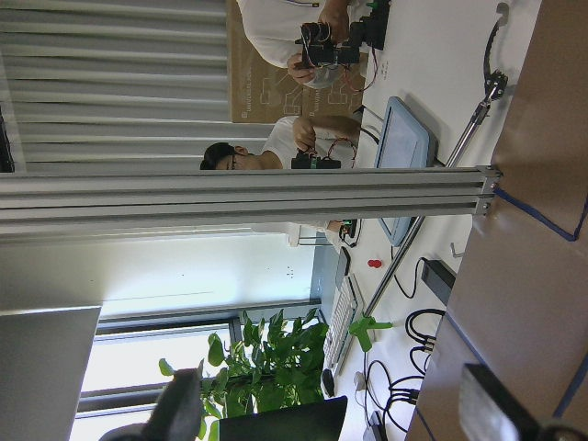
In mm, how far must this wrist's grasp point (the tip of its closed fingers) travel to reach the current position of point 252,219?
372

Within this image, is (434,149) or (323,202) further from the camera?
(434,149)

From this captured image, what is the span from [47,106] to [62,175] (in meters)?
3.195

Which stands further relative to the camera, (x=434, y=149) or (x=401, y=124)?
(x=401, y=124)

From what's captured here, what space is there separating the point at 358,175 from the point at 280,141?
104.8 cm

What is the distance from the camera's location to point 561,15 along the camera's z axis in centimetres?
47.2

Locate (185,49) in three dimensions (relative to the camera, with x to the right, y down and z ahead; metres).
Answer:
(-0.811, -1.256, 3.129)

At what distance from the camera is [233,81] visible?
281.1 cm

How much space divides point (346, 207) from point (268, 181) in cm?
10.9

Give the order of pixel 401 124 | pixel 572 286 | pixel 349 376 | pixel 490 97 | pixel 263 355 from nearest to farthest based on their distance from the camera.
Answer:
1. pixel 572 286
2. pixel 490 97
3. pixel 401 124
4. pixel 349 376
5. pixel 263 355

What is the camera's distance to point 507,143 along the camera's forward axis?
0.562m

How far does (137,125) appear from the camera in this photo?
3.301 meters

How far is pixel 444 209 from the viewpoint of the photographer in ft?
1.894

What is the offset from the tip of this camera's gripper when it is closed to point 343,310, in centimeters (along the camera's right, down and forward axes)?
(13.9, 22.8, 120.3)

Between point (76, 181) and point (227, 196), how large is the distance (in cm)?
16.2

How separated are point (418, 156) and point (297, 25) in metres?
0.782

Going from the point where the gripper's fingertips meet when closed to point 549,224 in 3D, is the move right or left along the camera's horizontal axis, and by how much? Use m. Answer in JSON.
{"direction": "right", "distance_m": 0.286}

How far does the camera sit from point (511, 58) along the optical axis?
65.3cm

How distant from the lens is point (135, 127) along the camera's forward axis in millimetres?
3301

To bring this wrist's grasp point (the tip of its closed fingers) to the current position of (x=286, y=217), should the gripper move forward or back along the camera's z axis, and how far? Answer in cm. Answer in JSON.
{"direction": "forward", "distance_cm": 37.0}

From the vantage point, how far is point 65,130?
10.578 feet

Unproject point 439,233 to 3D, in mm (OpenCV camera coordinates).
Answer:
(289, 27, 861)

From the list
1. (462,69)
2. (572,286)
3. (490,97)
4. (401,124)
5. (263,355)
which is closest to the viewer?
(572,286)

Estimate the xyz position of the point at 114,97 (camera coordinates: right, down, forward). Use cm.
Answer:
(-135.2, -91.5, 318.2)

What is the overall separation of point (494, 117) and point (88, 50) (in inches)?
121.68

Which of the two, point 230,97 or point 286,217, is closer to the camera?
point 286,217

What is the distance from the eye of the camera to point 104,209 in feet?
1.563
